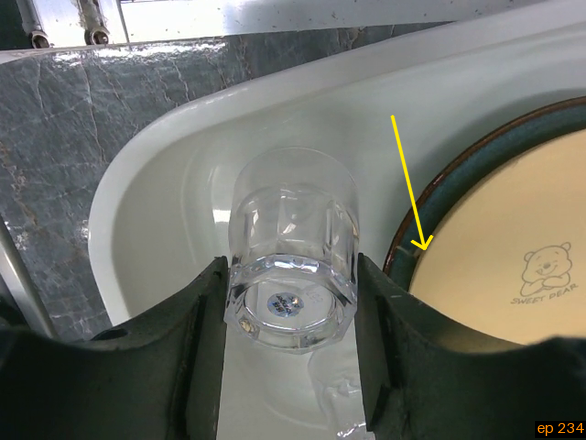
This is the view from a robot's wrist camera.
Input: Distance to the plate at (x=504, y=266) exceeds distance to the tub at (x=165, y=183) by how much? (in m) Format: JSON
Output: {"result_m": 0.059}
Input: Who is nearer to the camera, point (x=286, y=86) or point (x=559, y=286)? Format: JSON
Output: {"result": "point (x=286, y=86)"}
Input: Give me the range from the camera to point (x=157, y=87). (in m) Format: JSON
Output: {"result_m": 0.178}
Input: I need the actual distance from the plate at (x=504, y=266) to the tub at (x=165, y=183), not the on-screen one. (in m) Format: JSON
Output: {"result_m": 0.207}
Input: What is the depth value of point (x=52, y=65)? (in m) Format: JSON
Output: {"result_m": 0.169}
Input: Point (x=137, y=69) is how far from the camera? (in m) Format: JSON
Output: {"result_m": 0.173}
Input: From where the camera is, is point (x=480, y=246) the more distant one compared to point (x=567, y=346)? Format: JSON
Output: {"result": true}
